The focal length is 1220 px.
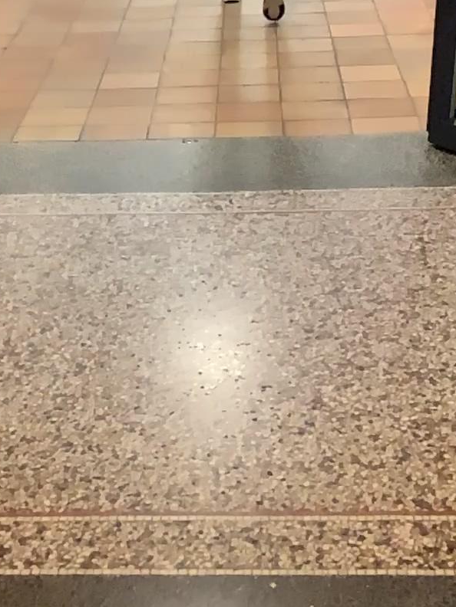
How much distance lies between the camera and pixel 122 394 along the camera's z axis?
9.42 ft

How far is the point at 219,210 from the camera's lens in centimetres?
392

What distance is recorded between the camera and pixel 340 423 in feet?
8.99

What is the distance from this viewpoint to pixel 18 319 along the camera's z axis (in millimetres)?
3236

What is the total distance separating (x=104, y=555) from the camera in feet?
7.59

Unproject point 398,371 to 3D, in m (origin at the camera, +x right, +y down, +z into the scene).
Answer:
(0.41, 0.16, 2.95)

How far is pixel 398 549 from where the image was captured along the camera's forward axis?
7.60 ft

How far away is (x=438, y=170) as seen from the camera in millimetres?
4201

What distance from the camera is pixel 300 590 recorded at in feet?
7.29

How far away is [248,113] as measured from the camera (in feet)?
15.6
